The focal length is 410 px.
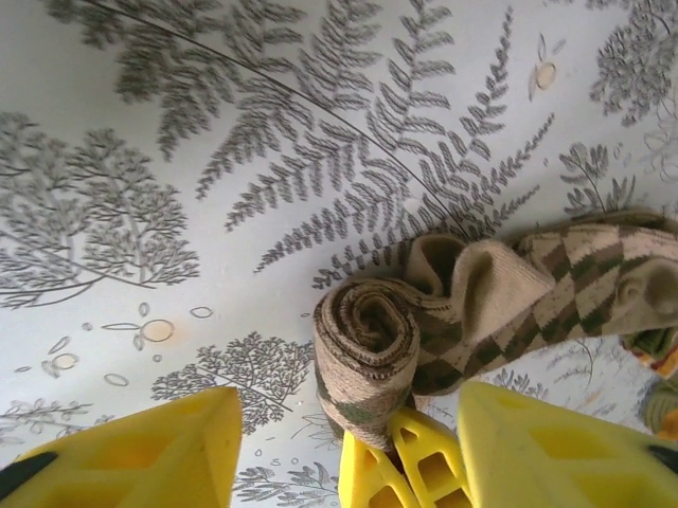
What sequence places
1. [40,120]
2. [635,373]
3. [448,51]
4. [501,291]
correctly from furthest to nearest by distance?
[635,373]
[501,291]
[448,51]
[40,120]

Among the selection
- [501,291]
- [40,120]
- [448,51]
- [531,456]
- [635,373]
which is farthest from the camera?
[635,373]

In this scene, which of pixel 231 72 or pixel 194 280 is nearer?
pixel 231 72

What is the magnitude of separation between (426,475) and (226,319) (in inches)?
3.45

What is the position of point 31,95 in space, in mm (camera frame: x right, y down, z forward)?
(-61, -31, 81)

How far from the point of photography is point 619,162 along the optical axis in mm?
171

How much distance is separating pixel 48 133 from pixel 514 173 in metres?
0.139

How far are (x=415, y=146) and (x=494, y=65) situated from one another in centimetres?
3.2

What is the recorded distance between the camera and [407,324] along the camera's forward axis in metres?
0.127

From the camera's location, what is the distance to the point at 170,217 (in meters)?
0.106

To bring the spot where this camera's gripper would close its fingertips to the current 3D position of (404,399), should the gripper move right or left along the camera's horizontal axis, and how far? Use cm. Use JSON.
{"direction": "right", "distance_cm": 1.8}

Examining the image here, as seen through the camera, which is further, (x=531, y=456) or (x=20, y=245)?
(x=20, y=245)

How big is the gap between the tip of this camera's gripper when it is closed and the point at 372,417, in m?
0.042

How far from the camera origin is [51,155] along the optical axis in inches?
3.45

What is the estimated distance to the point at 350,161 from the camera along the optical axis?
11.9 centimetres

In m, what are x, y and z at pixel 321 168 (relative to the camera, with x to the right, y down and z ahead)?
(-0.006, -0.024, 0.116)

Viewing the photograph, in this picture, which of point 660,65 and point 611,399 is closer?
point 660,65

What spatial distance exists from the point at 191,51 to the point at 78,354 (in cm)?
9.0

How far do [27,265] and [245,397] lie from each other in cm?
8.8

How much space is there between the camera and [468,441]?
8.2 cm

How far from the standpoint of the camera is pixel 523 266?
13.6cm

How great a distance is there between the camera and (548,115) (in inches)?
5.50

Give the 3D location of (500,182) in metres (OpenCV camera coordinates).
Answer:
(0.057, -0.026, 0.149)

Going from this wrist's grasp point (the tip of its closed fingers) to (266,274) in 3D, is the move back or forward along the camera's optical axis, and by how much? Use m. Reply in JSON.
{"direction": "forward", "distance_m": 0.036}

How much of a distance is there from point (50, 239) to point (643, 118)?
20.5cm

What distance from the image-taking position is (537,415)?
7.3cm

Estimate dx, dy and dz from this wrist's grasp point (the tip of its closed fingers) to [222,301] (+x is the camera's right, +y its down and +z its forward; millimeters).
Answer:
(-39, -20, 34)
